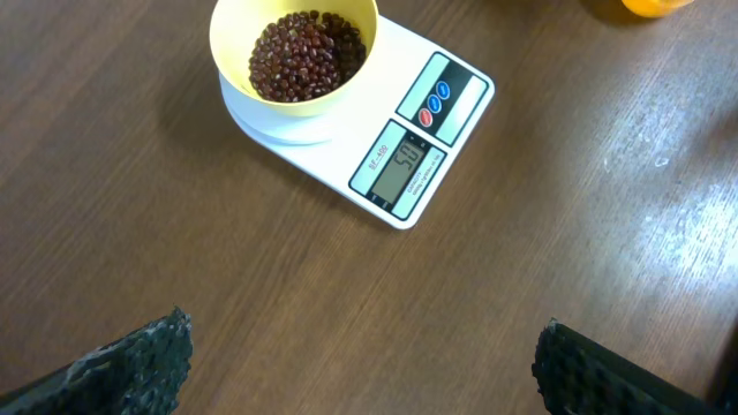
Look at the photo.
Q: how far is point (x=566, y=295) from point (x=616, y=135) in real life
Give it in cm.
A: Looks like 14.6 cm.
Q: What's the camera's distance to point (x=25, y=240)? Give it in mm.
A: 327 mm or so.
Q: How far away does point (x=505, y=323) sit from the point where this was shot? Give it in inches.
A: The camera is 11.5 in from point (x=505, y=323).
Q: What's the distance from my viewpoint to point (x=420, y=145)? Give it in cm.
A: Approximately 30.8 cm.
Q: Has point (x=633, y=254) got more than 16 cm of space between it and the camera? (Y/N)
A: Y
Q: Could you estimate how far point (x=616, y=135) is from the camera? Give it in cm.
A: It's roughly 32.0 cm from the lens.
